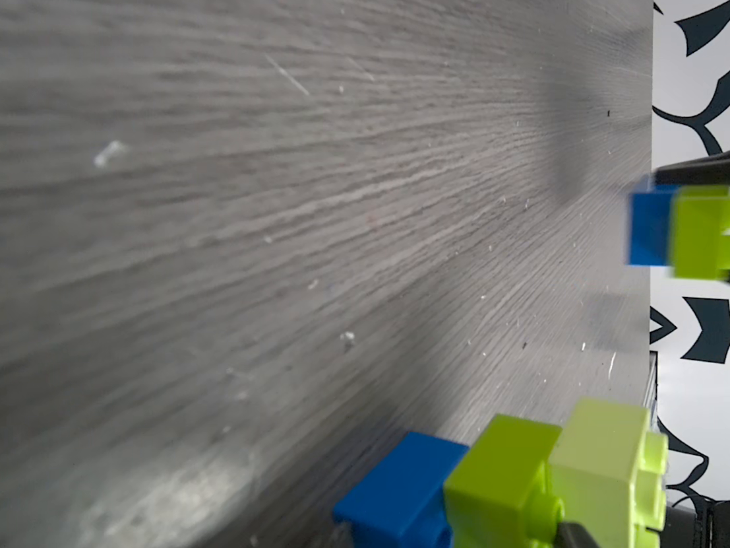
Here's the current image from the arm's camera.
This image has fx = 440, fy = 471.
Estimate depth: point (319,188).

Its depth is about 3.2 in.

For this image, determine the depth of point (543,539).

I'd estimate 3.1 in.

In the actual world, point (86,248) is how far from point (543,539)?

That's roughly 3.3 in.

